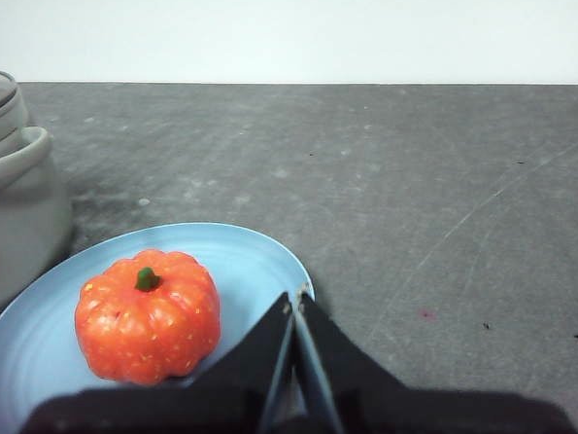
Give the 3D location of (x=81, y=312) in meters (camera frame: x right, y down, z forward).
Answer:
(-0.113, 0.052, 0.240)

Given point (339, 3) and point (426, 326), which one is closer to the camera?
point (426, 326)

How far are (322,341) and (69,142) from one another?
60.1cm

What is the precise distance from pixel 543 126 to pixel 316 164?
0.287m

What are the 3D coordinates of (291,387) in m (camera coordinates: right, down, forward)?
(0.001, 0.045, 0.114)

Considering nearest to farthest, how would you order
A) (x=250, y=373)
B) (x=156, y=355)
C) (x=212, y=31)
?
(x=250, y=373) → (x=156, y=355) → (x=212, y=31)

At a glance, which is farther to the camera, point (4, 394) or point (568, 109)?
point (568, 109)

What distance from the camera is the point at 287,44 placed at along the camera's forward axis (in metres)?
0.748

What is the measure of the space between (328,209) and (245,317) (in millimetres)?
151

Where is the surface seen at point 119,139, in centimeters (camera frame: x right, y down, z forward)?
(-22.8, -10.4, 59.7)

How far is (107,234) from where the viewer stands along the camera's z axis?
15.79 inches

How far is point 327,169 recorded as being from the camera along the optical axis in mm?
481

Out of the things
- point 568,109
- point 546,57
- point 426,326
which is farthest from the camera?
point 546,57

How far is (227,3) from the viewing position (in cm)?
73.6

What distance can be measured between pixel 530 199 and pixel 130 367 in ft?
1.175

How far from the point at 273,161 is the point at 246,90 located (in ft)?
0.962

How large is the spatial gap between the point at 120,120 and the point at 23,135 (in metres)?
0.390

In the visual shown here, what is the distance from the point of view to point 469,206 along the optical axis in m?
0.395

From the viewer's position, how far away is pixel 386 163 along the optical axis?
0.482m

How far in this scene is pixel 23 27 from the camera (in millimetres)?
848

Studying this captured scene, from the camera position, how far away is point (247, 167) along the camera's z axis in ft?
1.632

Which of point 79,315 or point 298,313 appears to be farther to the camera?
point 79,315

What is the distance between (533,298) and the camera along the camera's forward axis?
0.295 meters
